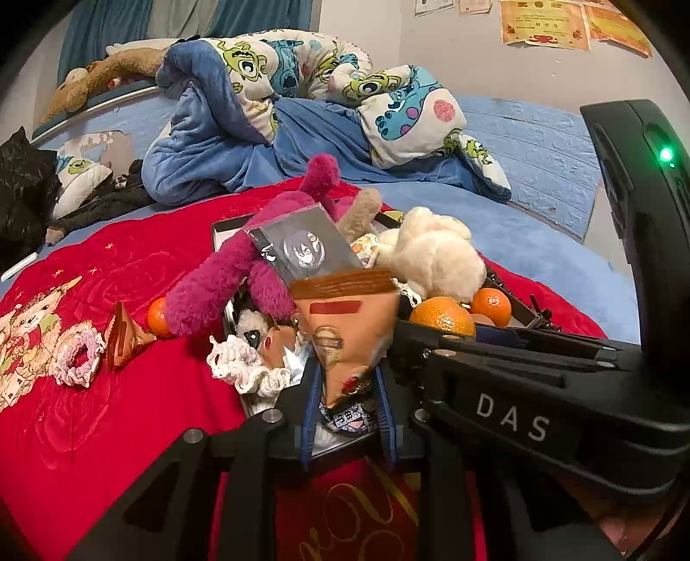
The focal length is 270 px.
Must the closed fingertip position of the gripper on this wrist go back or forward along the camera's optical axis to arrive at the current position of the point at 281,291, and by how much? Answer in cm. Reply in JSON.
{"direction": "forward", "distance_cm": 2.8}

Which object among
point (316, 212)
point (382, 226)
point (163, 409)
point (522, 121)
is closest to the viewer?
point (163, 409)

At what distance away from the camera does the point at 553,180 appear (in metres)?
0.596

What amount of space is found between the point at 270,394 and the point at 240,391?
1.4 cm

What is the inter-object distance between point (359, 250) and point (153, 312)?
0.190m

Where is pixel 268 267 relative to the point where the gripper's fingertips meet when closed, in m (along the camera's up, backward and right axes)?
(0.053, -0.028, -0.047)

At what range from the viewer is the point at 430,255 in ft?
0.528

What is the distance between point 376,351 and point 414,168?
0.826 meters

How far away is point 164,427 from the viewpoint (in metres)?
0.125

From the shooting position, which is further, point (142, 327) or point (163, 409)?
point (142, 327)

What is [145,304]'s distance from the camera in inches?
9.17

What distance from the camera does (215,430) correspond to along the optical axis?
13.1cm

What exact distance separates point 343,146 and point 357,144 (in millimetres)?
48

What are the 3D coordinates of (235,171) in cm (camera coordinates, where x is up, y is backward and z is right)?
(34.3, -62.1, -30.1)

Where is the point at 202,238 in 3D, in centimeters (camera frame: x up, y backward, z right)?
(9.1, -36.9, -22.7)

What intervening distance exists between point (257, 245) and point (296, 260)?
0.027 meters

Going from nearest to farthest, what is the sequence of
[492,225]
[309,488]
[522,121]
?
[309,488]
[492,225]
[522,121]

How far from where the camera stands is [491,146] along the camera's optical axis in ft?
2.460

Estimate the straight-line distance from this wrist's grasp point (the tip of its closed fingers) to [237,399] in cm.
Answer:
7.9

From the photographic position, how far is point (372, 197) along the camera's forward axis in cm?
21.4

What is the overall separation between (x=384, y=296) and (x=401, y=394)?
0.038 meters

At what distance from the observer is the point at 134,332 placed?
173 millimetres

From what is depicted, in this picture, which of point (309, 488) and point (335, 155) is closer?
point (309, 488)

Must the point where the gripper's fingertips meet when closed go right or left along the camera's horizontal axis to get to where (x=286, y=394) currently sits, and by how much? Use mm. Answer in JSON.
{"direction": "left", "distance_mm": 21}

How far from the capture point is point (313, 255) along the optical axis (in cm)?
17.6

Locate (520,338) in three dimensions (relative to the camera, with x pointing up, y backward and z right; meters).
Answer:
(-0.022, -0.117, 0.093)

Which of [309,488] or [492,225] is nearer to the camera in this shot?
[309,488]
